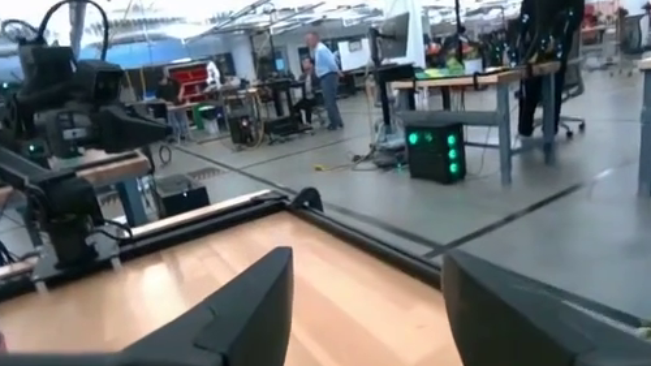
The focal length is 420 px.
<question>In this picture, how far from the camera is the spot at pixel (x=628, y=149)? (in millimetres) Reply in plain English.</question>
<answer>The camera is separated from the spot at pixel (x=628, y=149) by 3703 mm.</answer>
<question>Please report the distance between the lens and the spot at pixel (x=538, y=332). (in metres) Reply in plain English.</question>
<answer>The estimated depth of the spot at pixel (x=538, y=332) from the camera is 0.065 m.</answer>
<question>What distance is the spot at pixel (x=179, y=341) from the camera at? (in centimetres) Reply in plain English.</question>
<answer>The spot at pixel (x=179, y=341) is at a depth of 6.0 cm.</answer>
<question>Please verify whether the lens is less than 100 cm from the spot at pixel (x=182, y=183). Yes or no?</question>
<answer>no</answer>
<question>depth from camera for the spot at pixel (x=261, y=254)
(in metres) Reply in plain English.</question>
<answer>In this image, the depth of the spot at pixel (x=261, y=254) is roughly 0.643 m.</answer>
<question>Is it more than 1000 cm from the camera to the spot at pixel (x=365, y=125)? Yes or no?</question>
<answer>no</answer>
